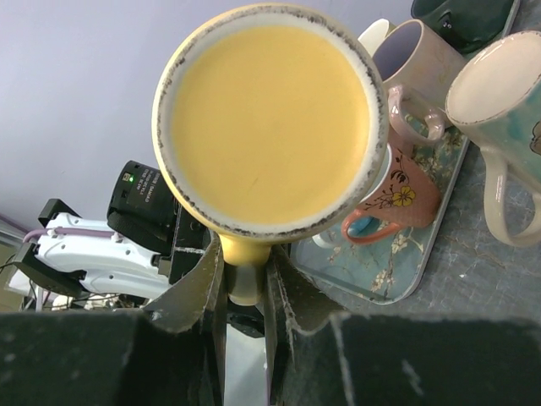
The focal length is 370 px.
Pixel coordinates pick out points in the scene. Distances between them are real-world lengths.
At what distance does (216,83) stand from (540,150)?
26.5 cm

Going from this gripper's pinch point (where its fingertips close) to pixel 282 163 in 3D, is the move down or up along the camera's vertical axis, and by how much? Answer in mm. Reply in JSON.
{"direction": "up", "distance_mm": 27}

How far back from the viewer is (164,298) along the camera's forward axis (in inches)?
3.36

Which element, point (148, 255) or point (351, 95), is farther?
point (148, 255)

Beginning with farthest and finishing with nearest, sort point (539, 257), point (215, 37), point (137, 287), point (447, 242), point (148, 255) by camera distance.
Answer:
point (137, 287) > point (447, 242) > point (148, 255) > point (539, 257) > point (215, 37)

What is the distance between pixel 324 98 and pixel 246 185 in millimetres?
28

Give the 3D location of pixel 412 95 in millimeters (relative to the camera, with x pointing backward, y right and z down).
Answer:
(-426, 162, -123)

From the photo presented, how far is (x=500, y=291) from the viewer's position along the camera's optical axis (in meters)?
0.338

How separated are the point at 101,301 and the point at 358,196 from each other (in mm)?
511

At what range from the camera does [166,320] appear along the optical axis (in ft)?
0.228

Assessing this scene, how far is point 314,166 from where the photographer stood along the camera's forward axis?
0.090m

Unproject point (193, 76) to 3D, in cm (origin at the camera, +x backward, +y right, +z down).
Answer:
(-8.4, -1.8, -3.0)

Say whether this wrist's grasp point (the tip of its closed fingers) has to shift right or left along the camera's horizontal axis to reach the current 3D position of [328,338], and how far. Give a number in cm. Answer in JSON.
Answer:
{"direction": "right", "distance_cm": 1.6}

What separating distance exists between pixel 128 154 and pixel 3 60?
254 mm

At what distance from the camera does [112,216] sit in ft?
0.971

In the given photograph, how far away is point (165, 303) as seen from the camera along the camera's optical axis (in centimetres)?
8.1

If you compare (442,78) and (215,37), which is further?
(442,78)

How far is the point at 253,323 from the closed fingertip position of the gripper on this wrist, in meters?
0.349

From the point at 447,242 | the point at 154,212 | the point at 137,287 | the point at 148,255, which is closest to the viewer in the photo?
the point at 154,212

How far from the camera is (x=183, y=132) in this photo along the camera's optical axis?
0.086 metres

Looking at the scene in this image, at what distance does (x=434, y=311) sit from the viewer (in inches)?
15.12

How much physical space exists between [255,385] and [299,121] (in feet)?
1.963

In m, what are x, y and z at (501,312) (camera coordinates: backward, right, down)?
(-0.329, 0.202, 0.096)

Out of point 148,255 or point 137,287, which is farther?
point 137,287

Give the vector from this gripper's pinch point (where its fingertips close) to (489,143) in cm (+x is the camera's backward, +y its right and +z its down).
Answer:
(-12.2, 16.8, -6.0)

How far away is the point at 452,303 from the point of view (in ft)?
1.224

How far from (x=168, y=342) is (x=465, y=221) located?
420 millimetres
